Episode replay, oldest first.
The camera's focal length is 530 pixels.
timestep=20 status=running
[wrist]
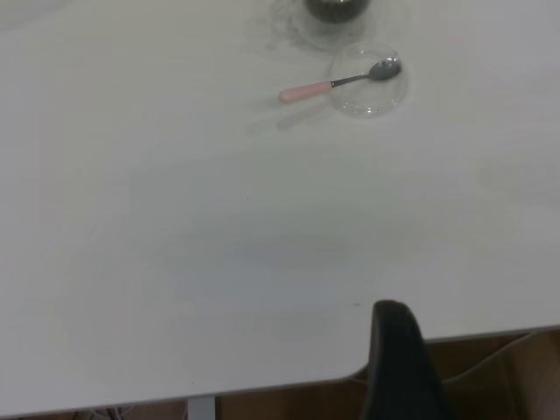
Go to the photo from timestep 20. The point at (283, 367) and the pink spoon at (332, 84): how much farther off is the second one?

About 11.6 cm

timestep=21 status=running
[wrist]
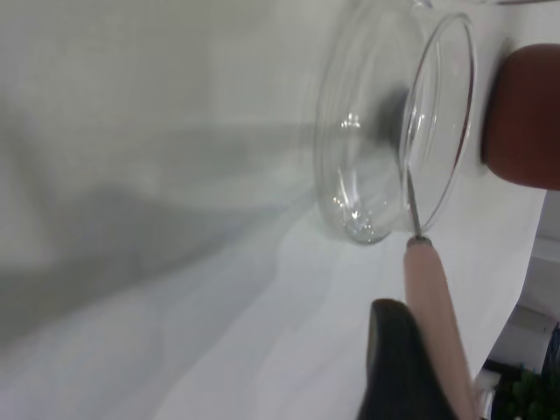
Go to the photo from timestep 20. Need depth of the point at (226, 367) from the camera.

About 45.4 cm

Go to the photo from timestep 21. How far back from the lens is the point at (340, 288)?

About 20.4 cm

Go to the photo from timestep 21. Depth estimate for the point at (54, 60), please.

About 8.2 cm

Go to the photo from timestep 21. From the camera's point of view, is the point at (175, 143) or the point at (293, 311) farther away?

The point at (293, 311)

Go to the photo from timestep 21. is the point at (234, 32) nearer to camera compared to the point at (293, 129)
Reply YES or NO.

YES

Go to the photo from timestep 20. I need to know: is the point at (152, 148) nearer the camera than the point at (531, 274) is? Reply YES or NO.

NO

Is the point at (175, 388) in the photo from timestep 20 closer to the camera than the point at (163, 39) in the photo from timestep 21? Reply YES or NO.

NO

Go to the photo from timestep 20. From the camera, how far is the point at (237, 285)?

About 48.4 cm

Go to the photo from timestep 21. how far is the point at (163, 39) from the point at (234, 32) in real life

About 2.1 cm

